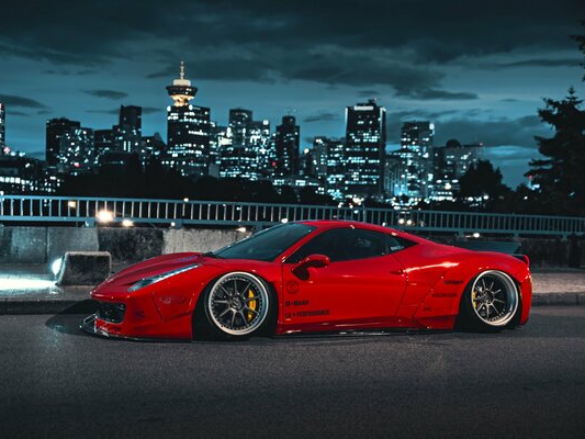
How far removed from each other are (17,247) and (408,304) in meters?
8.55

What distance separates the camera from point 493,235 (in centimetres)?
2021

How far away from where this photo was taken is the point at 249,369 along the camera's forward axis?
6.02 m

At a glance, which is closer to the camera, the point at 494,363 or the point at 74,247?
the point at 494,363

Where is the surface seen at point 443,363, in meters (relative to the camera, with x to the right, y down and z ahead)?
(1.27, 1.21, 6.43)

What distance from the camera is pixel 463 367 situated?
6.31m

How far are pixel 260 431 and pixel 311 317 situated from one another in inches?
118

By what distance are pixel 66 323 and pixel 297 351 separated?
9.28ft

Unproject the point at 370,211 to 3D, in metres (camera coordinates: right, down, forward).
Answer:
(1.77, -0.19, 17.48)

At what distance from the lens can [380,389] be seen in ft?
17.9

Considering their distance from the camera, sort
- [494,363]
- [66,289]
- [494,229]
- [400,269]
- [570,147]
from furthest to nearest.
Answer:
1. [570,147]
2. [494,229]
3. [66,289]
4. [400,269]
5. [494,363]

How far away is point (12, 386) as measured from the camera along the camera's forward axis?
5.25m

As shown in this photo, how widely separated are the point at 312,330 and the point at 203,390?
2.20 m

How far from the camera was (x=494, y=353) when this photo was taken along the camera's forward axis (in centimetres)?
693

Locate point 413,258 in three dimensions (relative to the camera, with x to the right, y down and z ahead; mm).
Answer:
(1224, 395, 7793)

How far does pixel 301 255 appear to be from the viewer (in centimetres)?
744

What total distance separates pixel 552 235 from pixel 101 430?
57.2 ft

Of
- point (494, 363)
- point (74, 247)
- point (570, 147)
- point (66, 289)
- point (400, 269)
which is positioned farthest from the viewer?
point (570, 147)

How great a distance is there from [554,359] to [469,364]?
0.86m

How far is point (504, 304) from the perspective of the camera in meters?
8.21

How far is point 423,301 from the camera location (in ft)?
25.3

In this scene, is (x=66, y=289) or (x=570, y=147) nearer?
(x=66, y=289)

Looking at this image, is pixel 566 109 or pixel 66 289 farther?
pixel 566 109
